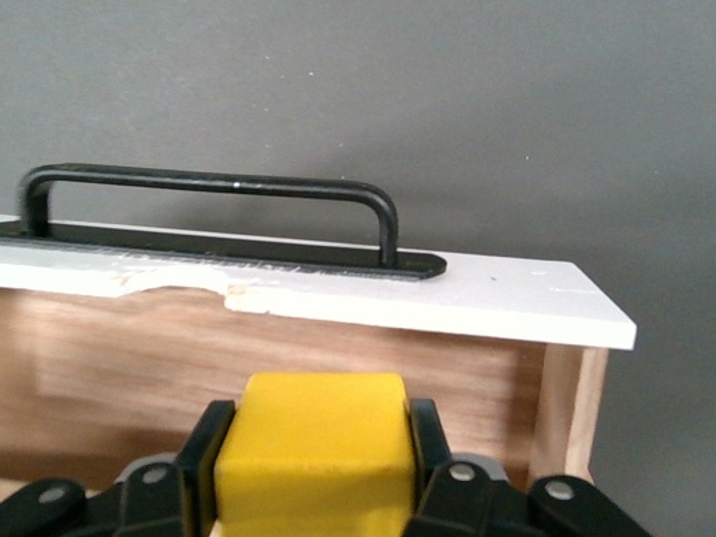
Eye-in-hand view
### Which one's nearer, pixel (x=630, y=230) or the yellow block? Answer in a sentence.
Looking at pixel (x=630, y=230) and the yellow block, what sits nearer the lens is the yellow block.

### Which is closer to the camera if you compare pixel (x=288, y=114) and pixel (x=560, y=334)? Answer in a sentence.
In the depth comparison of pixel (x=288, y=114) and pixel (x=560, y=334), the closer one is pixel (x=560, y=334).

### please estimate depth for pixel (x=88, y=219)
Answer in a sentence.
The depth of pixel (x=88, y=219) is 14.8 inches.

